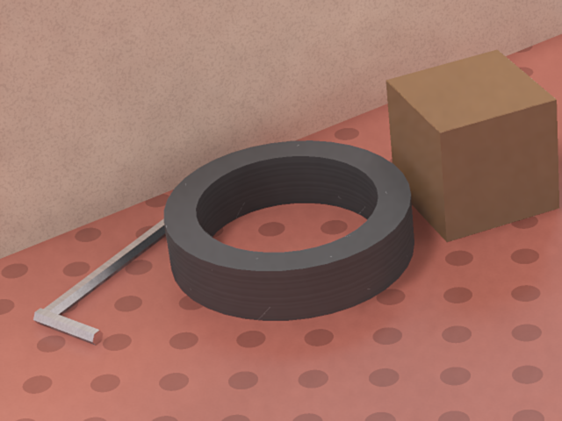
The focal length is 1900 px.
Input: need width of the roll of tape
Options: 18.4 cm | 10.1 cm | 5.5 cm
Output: 10.1 cm
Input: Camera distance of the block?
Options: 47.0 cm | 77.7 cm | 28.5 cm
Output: 77.7 cm
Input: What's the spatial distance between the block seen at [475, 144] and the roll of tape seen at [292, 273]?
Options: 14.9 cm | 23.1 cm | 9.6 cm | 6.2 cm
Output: 9.6 cm
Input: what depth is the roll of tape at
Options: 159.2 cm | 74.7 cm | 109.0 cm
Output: 74.7 cm
